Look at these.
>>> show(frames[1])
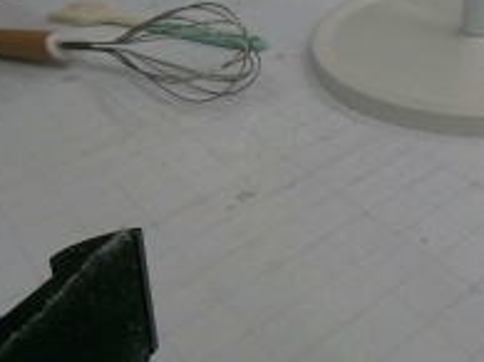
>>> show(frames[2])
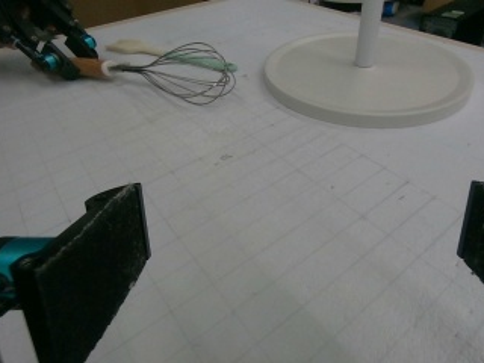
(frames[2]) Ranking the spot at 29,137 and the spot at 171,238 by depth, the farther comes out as the spot at 29,137.
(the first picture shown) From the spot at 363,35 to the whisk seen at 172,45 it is 0.137 m.
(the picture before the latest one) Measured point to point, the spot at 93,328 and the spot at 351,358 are 0.113 m apart.
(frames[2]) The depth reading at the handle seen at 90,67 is 0.376 m.
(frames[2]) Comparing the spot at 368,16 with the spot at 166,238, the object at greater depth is the spot at 368,16.
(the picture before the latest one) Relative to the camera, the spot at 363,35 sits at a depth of 0.343 m.
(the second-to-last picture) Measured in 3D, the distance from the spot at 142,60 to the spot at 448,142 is 0.223 m.
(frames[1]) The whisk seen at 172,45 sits 0.403 m from the camera.
